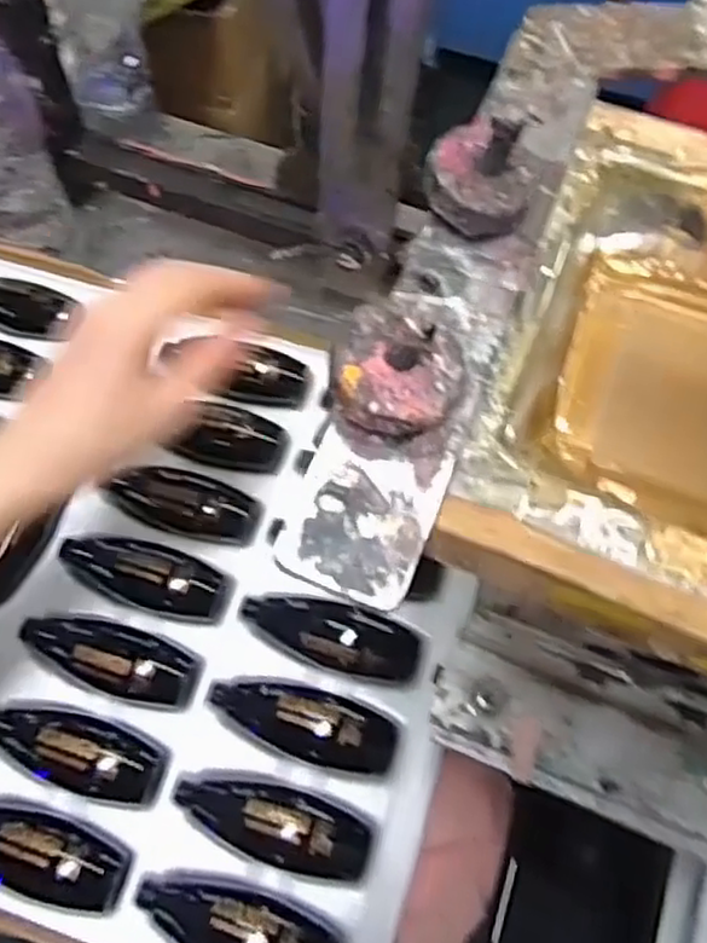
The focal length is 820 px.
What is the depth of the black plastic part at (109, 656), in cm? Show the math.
Opposite edges: (21, 628), (195, 687)
True size ≈ 10.2 cm
Apparent size = sqrt((195 - 21)^2 + (687 - 628)^2) = 184 px
Depth = focal length * true size / apparent size = 820 * 10.2 / 184 = 45.5 cm
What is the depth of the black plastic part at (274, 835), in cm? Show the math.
Opposite edges: (175, 793), (370, 857)
True size ≈ 10.8 cm
Apparent size = sqrt((370 - 175)^2 + (857 - 793)^2) = 205 px
Depth = focal length * true size / apparent size = 820 * 10.8 / 205 = 43.2 cm
